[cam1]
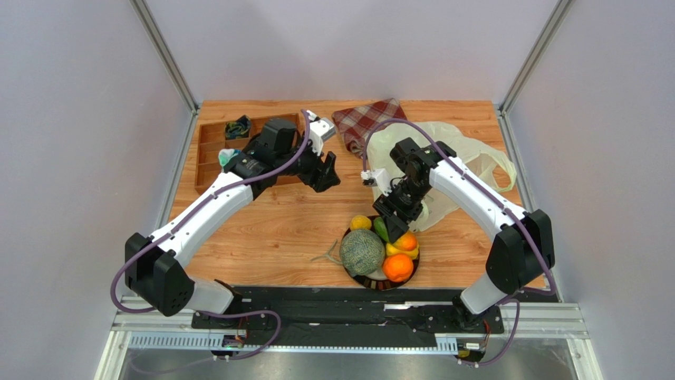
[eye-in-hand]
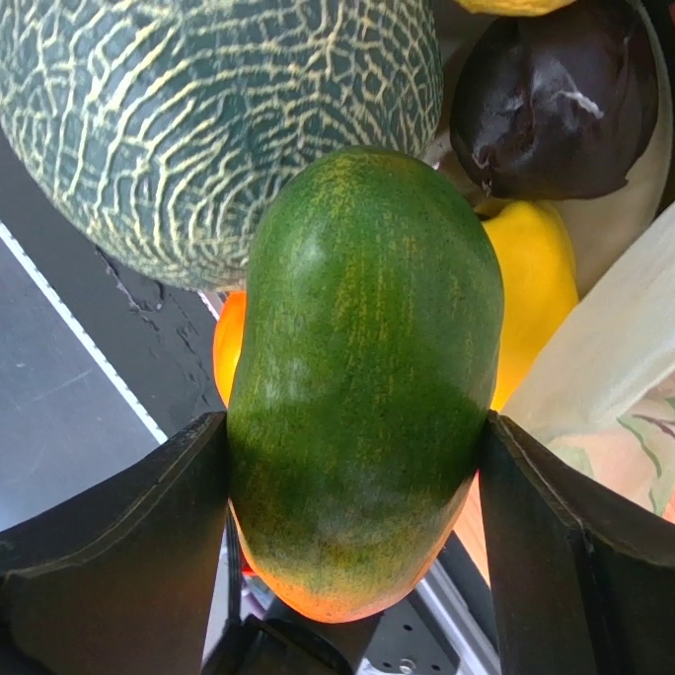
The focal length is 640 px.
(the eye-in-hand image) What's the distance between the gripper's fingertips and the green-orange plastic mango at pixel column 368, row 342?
46 mm
